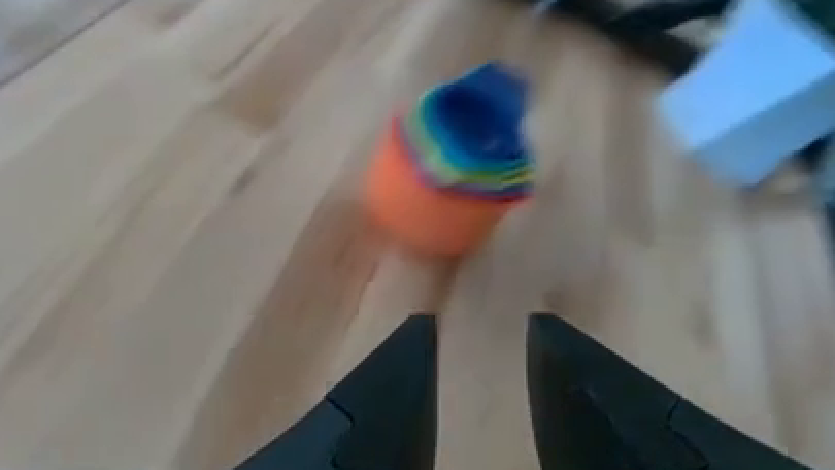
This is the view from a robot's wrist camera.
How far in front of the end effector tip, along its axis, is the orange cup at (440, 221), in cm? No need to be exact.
24 centimetres

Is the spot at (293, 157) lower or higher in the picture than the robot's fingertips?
higher

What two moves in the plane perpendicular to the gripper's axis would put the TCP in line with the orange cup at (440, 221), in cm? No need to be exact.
left by 1 centimetre, down by 6 centimetres

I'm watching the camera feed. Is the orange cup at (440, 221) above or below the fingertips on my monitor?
above

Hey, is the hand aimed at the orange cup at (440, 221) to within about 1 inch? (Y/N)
N

